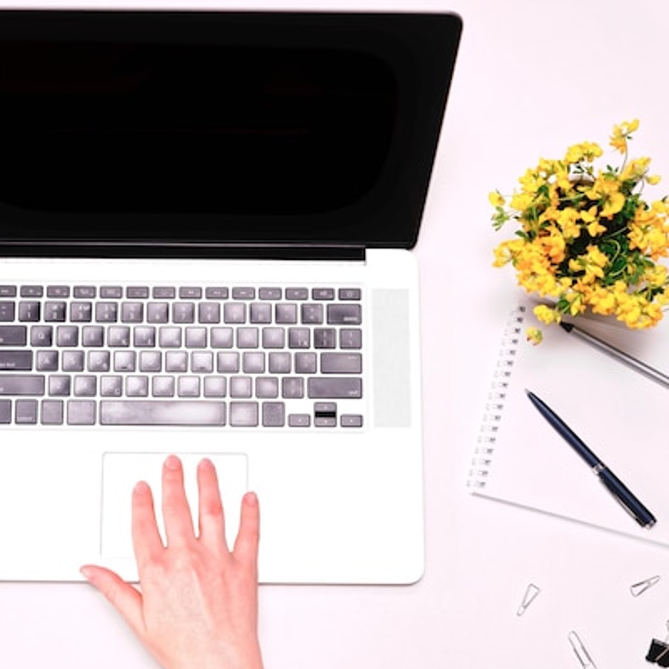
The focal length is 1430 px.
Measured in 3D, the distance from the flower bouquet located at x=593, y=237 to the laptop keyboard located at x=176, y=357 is 30.3cm.
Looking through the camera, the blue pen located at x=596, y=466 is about 101.9cm away.
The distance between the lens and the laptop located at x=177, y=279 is 103.6cm.
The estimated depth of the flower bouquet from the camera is 99.0cm.
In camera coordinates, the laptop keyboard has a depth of 102.0cm.
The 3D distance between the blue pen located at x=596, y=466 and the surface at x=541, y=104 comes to 28.1cm.
